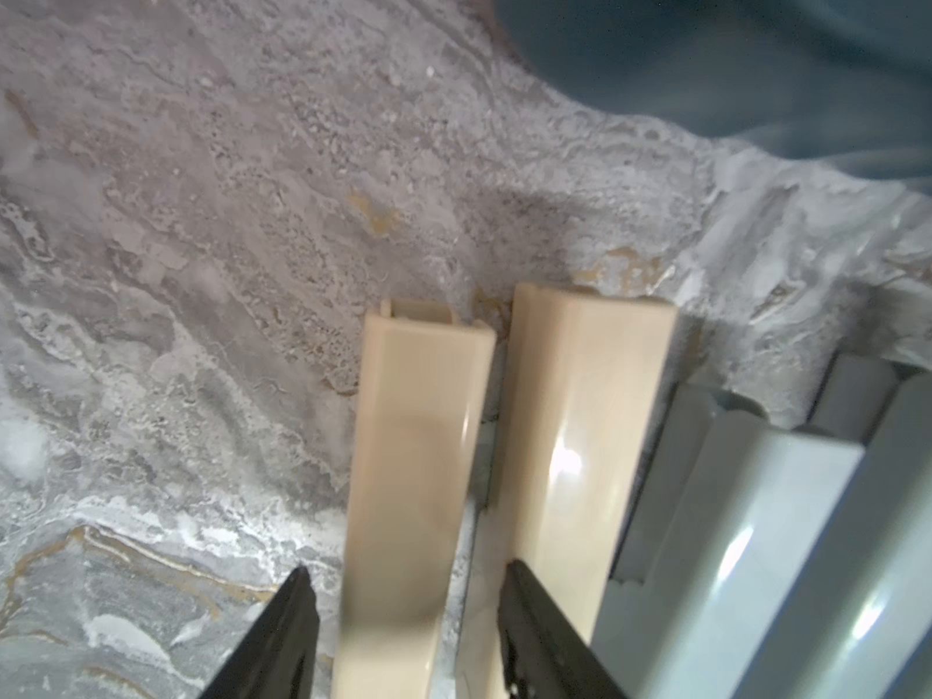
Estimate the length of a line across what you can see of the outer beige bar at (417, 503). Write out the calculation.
Physical size ≈ 2.6 cm
Edges: (348, 497), (464, 508)
Apparent size = √((464 − 348)² + (508 − 497)²) = 117 px
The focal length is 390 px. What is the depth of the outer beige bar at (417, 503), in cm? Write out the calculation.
Depth = focal length × physical size ÷ apparent size = 390 × 2.6 ÷ 117 = 8.7 cm
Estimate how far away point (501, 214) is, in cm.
10.8
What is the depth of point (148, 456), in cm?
11.5
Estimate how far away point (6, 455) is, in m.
0.112
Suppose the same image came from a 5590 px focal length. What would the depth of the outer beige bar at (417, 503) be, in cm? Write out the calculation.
Depth = focal length × physical size ÷ apparent size = 5590 × 2.6 ÷ 117 = 124.2 cm
